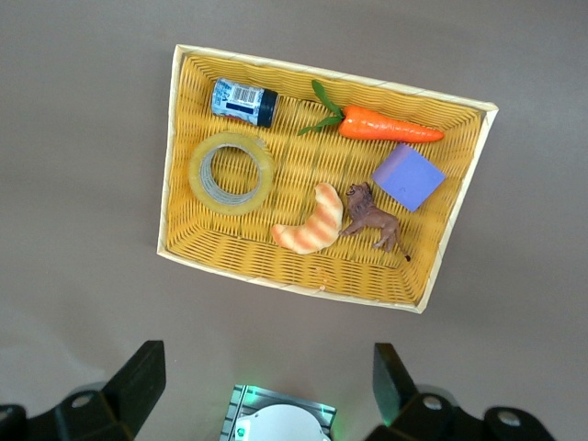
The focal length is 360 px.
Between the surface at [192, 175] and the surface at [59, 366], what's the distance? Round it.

48 centimeters

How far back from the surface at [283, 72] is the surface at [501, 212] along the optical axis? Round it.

11 centimeters

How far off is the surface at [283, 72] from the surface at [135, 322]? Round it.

48 centimeters

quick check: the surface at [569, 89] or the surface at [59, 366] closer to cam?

The surface at [569, 89]

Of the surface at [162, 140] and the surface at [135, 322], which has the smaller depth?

The surface at [162, 140]

